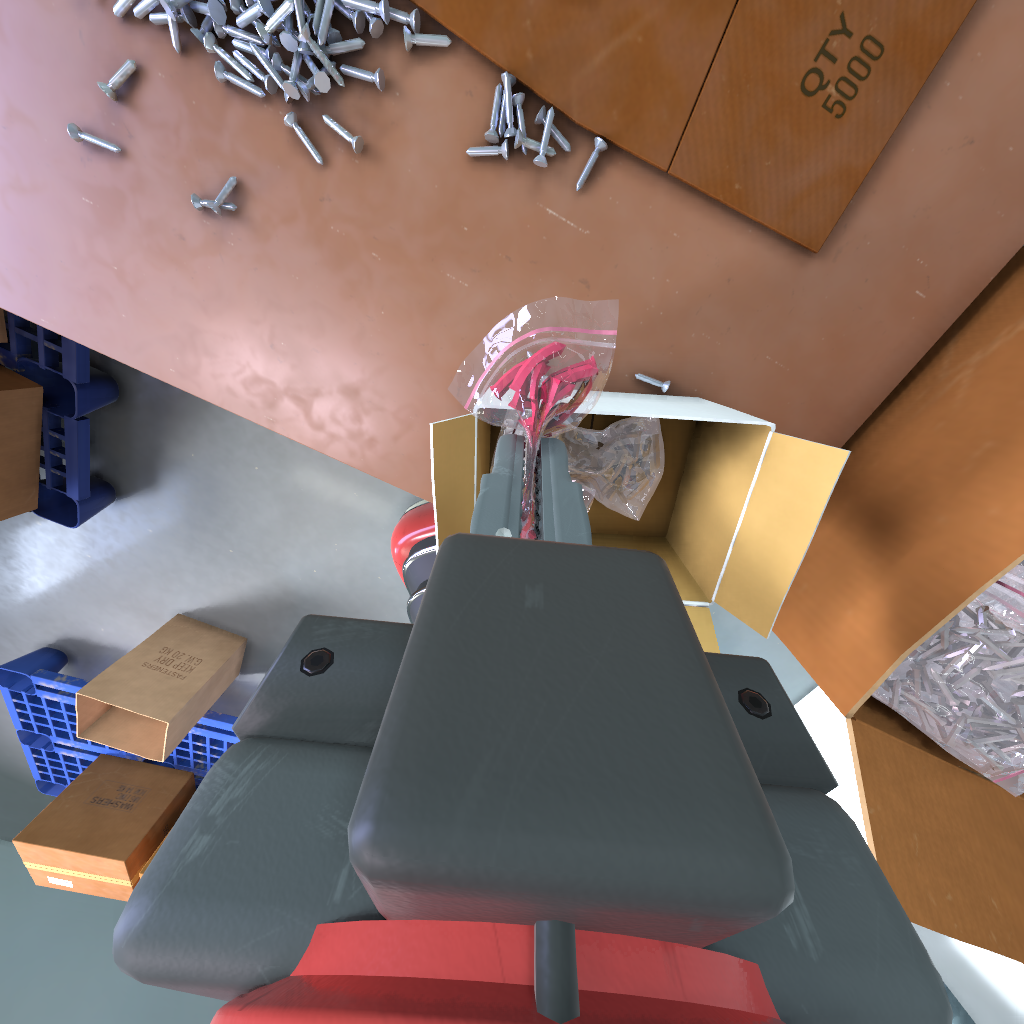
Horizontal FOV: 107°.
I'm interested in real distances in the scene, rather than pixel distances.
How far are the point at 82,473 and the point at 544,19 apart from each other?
1556mm

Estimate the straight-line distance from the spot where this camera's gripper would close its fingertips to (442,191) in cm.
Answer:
26.6

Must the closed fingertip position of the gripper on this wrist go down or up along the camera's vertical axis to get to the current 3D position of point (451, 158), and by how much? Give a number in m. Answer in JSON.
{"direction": "up", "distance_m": 0.243}

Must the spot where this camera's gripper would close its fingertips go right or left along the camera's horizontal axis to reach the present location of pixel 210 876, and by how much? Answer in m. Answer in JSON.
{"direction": "left", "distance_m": 0.038}

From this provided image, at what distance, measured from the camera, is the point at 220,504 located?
126.9 cm

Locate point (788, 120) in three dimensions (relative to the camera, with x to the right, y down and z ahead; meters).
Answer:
(0.194, -0.275, 0.263)

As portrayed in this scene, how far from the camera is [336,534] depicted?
1299 mm

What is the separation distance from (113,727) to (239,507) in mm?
887

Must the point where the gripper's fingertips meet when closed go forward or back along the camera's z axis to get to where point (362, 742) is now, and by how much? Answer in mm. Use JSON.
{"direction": "back", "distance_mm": 118}

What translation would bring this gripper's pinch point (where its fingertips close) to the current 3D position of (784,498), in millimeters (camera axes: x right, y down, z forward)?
(169, 17, 77)

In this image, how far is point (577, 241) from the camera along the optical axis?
0.303 metres

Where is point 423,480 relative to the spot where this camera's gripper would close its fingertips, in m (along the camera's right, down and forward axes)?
(-0.102, -0.007, 0.229)

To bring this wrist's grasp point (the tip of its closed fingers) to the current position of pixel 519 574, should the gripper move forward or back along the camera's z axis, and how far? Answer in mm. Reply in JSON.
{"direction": "back", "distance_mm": 121}

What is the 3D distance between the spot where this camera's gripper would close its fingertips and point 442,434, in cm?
7.8

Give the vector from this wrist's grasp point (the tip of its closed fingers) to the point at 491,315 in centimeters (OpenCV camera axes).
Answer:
(-2.6, -14.6, 16.2)

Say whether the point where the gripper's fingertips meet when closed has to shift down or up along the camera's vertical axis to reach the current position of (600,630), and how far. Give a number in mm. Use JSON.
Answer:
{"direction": "down", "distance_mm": 38}

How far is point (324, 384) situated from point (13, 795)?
3586 mm

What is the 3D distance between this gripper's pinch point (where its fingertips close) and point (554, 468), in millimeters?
32

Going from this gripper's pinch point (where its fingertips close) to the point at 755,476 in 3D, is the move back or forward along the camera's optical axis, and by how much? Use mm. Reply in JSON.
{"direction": "forward", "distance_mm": 93}

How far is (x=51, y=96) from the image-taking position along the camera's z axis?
280mm
